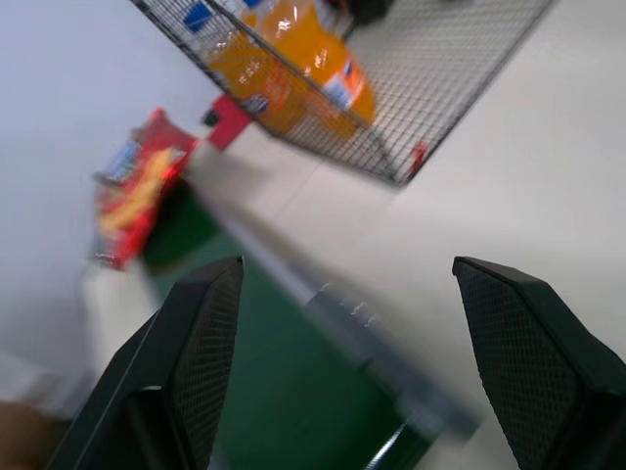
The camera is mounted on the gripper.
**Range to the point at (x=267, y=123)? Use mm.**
approx. 459 mm

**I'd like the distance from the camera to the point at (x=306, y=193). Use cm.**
approx. 38.2 cm

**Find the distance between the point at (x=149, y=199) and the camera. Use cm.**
approx. 36.6 cm

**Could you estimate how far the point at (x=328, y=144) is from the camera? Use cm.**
approx. 39.6 cm

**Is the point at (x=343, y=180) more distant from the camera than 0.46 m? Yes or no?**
no

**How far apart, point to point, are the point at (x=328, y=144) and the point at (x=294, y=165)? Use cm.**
approx. 4.6 cm

